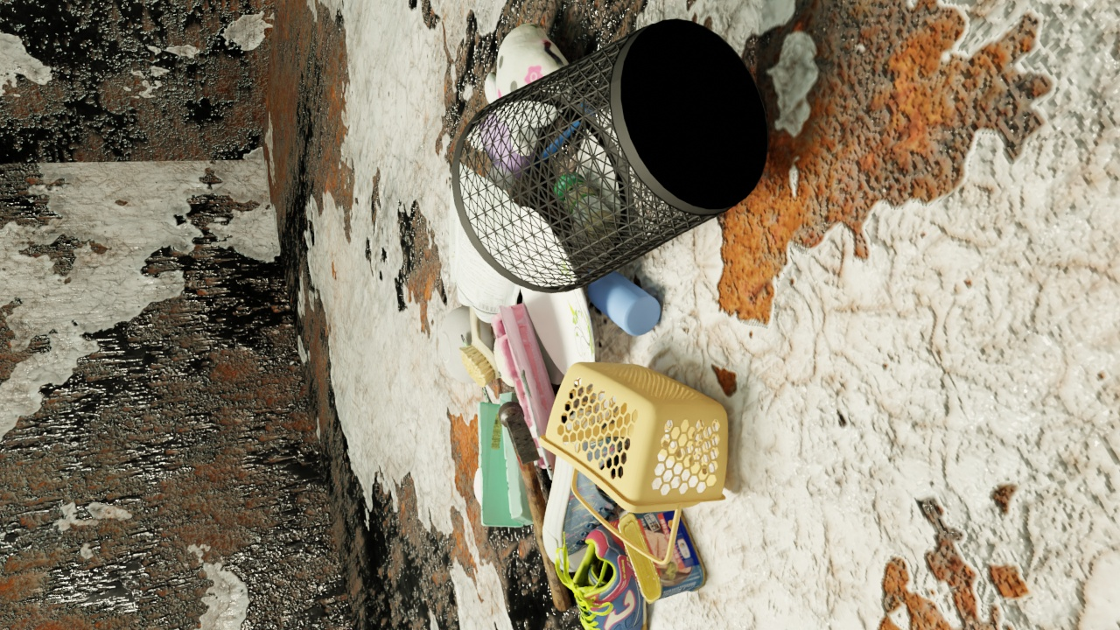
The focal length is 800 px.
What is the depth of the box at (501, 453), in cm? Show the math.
Edges: (500, 394), (519, 527)
Actual size ≈ 19.7 cm
Apparent size = √((519 − 500)² + (527 − 394)²) = 134 px
Distance from the camera = focal length × actual size / apparent size = 800 × 19.7 / 134 = 117.6 cm
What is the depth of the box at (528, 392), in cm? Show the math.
Edges: (502, 306), (553, 468)
Actual size ≈ 22.8 cm
Apparent size = √((553 − 502)² + (468 − 306)²) = 170 px
Distance from the camera = focal length × actual size / apparent size = 800 × 22.8 / 170 = 107.3 cm
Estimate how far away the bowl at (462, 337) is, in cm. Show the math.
Edges: (456, 308), (467, 383)
Actual size ≈ 12.9 cm
Apparent size = √((467 − 456)² + (383 − 308)²) = 76 px
Distance from the camera = focal length × actual size / apparent size = 800 × 12.9 / 76 = 135.8 cm
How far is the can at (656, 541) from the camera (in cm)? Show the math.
Edges: (648, 513), (677, 593)
Actual size ≈ 9.3 cm
Apparent size = √((677 − 648)² + (593 − 513)²) = 85 px
Distance from the camera = focal length × actual size / apparent size = 800 × 9.3 / 85 = 87.5 cm
